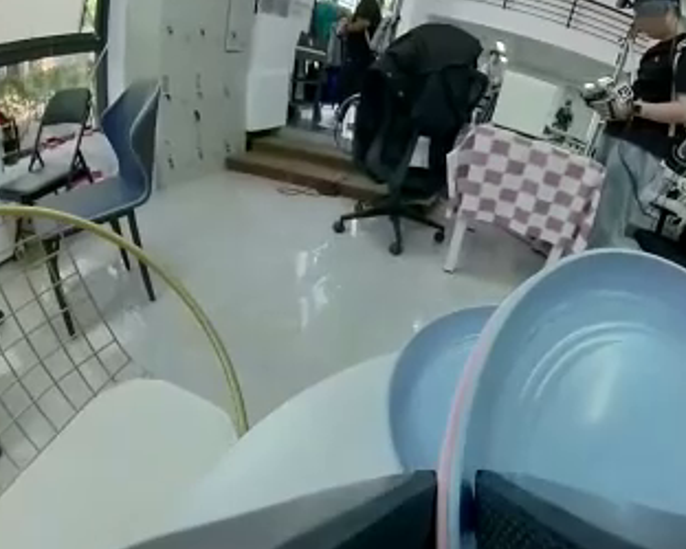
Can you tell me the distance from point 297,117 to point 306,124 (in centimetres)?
28.2

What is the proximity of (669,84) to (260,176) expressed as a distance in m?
2.67

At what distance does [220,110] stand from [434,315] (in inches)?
91.51

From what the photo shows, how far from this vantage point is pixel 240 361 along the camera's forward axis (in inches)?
45.56

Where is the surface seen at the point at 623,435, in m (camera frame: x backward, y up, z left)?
(-0.099, -0.071, -0.117)

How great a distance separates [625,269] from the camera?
0.365 feet

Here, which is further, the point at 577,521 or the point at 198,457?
the point at 198,457

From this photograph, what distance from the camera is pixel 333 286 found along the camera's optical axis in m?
1.53

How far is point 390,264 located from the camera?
1.70 m

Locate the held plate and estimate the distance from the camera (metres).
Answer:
[632, 402], 0.103 metres

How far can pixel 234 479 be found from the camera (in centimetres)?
18.3

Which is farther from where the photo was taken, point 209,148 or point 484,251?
point 209,148

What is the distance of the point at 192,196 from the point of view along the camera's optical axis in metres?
2.32

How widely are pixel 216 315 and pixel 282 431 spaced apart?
1226 mm

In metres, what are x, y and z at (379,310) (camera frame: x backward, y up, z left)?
(-1.393, -0.151, -0.147)

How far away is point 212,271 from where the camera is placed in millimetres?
1595

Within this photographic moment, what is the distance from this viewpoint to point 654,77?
2.943 ft

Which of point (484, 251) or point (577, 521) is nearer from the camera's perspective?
point (577, 521)
